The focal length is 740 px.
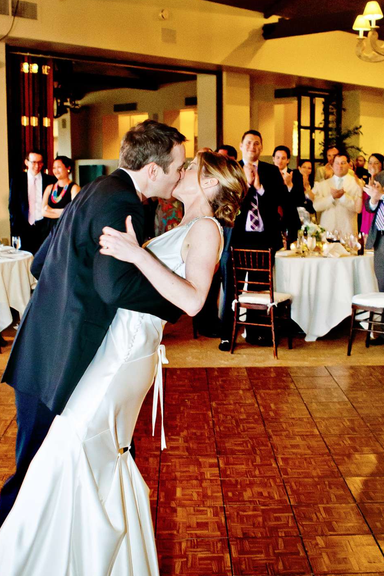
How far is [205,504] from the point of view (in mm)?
3284

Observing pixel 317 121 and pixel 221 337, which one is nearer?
pixel 221 337

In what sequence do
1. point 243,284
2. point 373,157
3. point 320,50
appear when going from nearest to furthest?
point 243,284 < point 373,157 < point 320,50

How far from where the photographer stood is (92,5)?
9212mm

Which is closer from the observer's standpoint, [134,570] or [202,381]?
[134,570]

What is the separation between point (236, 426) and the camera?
432 centimetres

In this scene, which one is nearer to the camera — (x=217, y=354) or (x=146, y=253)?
(x=146, y=253)

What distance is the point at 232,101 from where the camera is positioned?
37.3 feet

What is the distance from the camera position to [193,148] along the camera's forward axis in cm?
1415

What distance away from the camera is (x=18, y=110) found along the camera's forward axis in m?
9.14

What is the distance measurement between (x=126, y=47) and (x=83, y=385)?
8.25 metres

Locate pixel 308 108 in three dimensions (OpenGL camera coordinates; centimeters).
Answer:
(208, 319, -1326)

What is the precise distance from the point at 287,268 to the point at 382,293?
880mm

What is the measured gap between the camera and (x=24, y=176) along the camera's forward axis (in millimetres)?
8669

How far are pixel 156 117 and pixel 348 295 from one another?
9269 millimetres

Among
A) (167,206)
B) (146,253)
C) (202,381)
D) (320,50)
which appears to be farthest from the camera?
(320,50)

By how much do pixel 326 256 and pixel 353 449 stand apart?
116 inches

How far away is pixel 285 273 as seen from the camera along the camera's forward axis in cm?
656

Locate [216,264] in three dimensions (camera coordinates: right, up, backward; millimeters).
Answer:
(68, 65, -2066)

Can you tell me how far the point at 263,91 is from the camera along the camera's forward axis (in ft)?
42.5

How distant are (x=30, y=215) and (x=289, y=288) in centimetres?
327

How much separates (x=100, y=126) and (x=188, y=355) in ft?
35.2

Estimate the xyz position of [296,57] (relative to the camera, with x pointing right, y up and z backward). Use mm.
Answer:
(1679, 3703, -11968)
